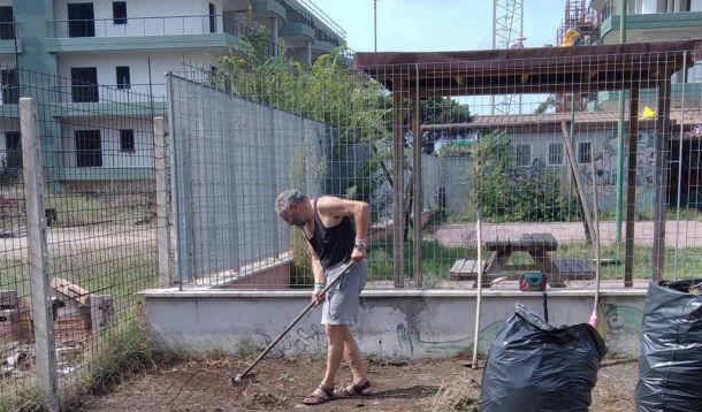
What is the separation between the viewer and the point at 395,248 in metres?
6.04

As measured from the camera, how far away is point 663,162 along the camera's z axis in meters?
5.74

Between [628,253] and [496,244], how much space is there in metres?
1.41

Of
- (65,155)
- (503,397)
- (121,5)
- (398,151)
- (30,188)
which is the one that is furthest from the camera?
(121,5)

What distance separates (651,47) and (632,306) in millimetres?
2265

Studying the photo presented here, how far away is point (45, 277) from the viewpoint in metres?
4.37

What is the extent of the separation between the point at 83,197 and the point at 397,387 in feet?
9.59

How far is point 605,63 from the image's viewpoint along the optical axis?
5.91 metres

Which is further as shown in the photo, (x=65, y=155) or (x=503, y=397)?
(x=65, y=155)

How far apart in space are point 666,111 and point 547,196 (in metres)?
1.99

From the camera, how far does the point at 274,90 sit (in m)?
8.20

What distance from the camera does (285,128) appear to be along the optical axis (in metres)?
7.79

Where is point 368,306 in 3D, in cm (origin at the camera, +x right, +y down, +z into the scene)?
(16, 90, 580)

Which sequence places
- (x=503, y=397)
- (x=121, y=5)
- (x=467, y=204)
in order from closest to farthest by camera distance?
(x=503, y=397), (x=467, y=204), (x=121, y=5)

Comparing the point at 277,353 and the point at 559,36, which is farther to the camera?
the point at 559,36

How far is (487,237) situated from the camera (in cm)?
773

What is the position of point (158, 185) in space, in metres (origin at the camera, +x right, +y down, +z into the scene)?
(-1.81, -0.19, 5.94)

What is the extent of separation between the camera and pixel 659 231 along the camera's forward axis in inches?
234

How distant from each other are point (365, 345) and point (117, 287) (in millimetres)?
2264

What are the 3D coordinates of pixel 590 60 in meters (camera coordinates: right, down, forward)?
(2.16, -1.31, 5.77)

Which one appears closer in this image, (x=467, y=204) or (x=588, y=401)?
(x=588, y=401)

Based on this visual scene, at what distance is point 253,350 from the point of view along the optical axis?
581 cm

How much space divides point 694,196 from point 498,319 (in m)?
2.06
